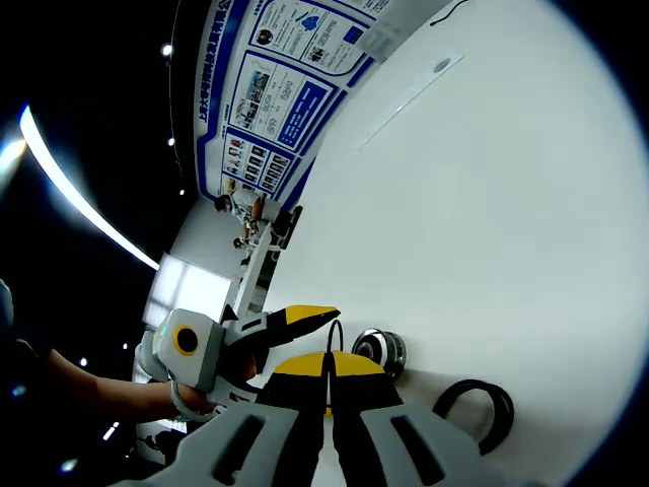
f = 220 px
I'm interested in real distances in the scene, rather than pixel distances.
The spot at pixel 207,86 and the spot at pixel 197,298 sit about 3.83 m from each other.
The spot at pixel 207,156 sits 2.96 m from the camera.
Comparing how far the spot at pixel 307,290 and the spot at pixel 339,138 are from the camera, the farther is the spot at pixel 339,138.
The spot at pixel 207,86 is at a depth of 1.70 m.
